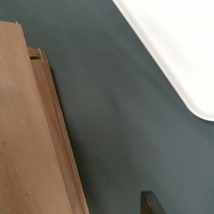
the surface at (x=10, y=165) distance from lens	16.8 centimetres
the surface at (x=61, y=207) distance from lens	20.4 centimetres
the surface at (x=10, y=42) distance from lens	19.3 centimetres
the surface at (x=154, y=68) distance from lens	32.4 centimetres
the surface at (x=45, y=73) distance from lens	38.2 centimetres
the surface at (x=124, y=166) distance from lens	36.8 centimetres
